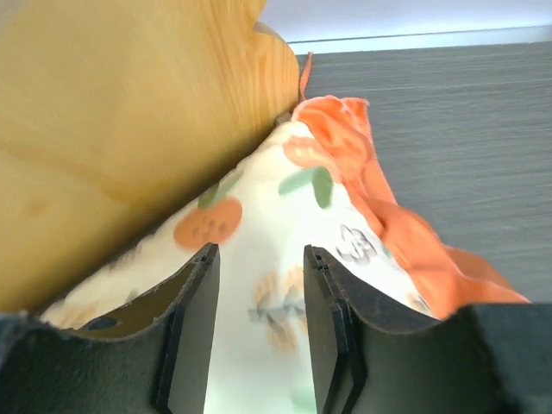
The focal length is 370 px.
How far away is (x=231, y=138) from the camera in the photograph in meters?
0.22

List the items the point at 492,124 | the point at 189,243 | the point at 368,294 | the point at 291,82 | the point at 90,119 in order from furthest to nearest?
the point at 492,124 > the point at 291,82 > the point at 189,243 > the point at 90,119 > the point at 368,294

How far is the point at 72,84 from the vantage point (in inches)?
4.49

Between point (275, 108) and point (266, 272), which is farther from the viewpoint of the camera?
point (275, 108)

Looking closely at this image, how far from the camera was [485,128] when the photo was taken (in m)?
0.36

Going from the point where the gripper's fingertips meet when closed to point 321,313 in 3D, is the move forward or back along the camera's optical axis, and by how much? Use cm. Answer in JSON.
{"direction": "back", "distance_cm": 3.1}

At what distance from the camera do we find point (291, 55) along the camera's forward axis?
0.19 m

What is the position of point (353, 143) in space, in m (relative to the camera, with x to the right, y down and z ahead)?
(0.048, -0.040, 0.234)

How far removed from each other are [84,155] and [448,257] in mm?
200

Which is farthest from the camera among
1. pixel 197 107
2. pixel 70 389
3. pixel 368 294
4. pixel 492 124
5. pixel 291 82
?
pixel 492 124

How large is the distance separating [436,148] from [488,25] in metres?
0.14

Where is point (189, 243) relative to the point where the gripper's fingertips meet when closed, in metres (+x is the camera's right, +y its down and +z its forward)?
(-0.040, 0.000, 0.041)

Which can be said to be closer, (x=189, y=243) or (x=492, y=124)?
(x=189, y=243)

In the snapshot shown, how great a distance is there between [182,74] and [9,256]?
0.12 meters

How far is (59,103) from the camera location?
4.60 inches

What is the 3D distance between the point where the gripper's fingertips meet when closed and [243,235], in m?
0.04

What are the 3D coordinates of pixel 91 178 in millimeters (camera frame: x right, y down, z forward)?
(-82, -12, 164)

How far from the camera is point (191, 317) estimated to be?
9.5 centimetres

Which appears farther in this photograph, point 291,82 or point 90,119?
point 291,82

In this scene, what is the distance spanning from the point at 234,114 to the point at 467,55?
296 mm

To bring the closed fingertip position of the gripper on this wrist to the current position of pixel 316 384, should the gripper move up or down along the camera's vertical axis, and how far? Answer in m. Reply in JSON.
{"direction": "down", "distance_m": 0.047}

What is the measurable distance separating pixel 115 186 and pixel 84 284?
0.208 ft

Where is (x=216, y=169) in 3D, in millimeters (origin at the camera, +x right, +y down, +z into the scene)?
(-39, -25, 244)

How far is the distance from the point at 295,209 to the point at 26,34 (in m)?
0.13

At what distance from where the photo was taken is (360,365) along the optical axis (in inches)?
2.87

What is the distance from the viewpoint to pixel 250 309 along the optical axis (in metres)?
0.16

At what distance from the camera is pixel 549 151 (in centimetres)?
35.5
